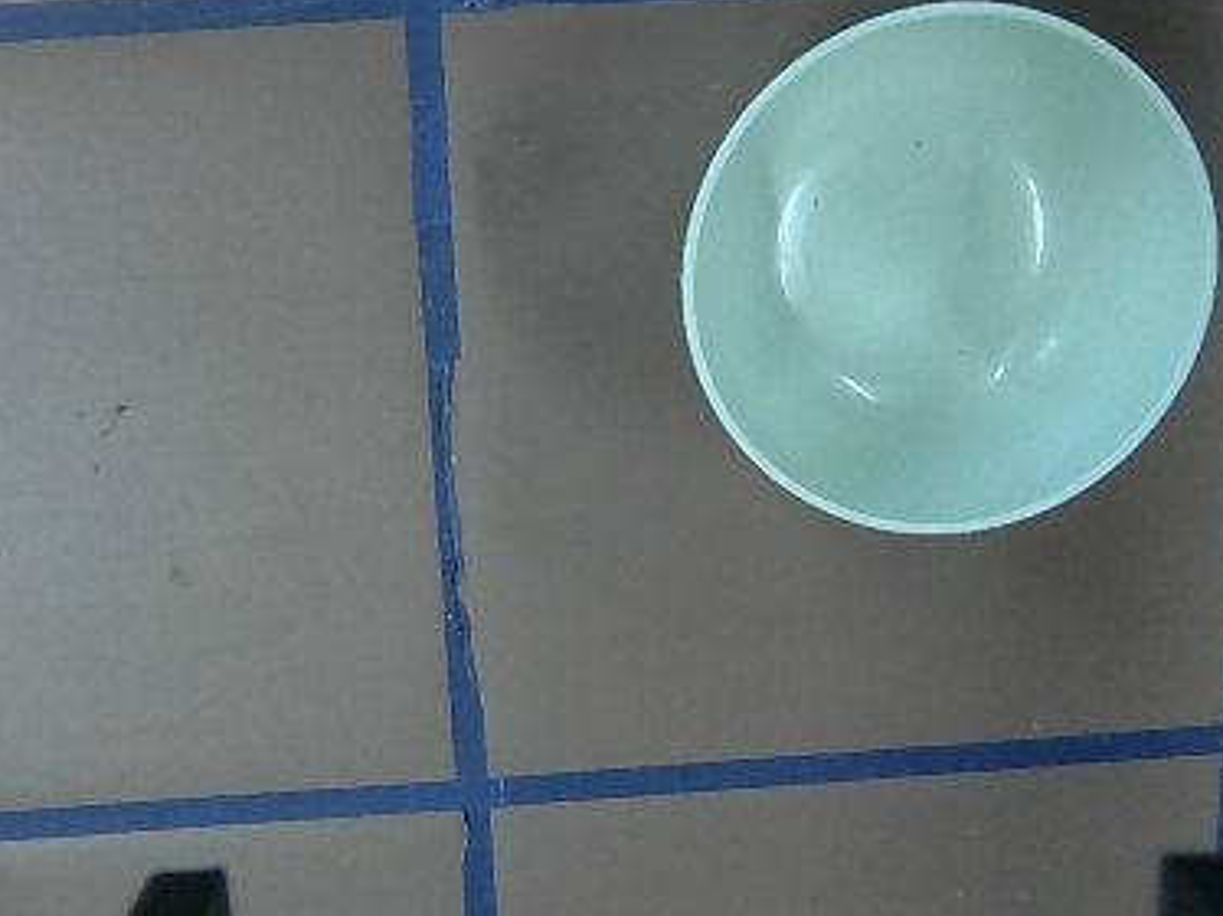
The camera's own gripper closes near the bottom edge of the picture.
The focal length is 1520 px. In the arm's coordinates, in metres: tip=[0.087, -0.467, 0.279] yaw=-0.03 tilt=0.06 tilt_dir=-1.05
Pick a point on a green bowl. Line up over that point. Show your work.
Green bowl: pixel (953, 246)
Going straight down, the gripper lands at: (582, 385)
Offset right in the image ≈ 0.105 m
Offset up in the image ≈ 0.038 m
Image right, in the arm's axes = (cos(yaw), sin(yaw)) = (cos(-0.03), sin(-0.03)) = (1.000, -0.030)
Image up, in the arm's axes = (-sin(yaw), cos(yaw)) = (0.030, 1.000)
Move = offset right · image right + offset up · image up = 0.105 · (1.000, -0.030) + 0.038 · (0.030, 1.000) = (0.106, 0.035) m
New position = tip + move = (0.087, -0.467) + (0.106, 0.035) = (0.193, -0.432) m
Length of the move = √(0.106² + 0.035²) = 0.112 m
Already lined up (within 0.02 m)? 0.112 ≥ 0.02, so no
